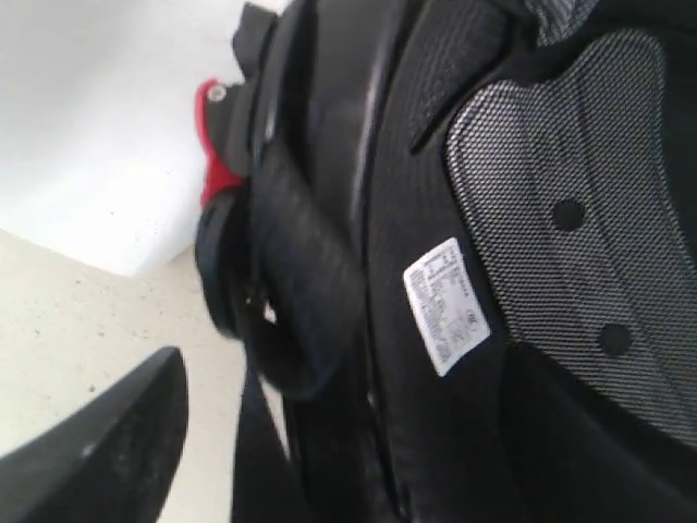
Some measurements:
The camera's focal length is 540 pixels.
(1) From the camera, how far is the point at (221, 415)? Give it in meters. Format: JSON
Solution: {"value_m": 0.228}
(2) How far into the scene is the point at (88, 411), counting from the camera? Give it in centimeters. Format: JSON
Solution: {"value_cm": 8.7}
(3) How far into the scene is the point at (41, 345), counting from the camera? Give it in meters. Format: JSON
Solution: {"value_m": 0.230}
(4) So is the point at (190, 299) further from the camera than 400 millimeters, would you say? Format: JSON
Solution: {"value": false}
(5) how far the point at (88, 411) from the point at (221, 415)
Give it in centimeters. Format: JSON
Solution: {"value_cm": 14.9}
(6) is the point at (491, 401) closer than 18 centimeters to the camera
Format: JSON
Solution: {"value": true}
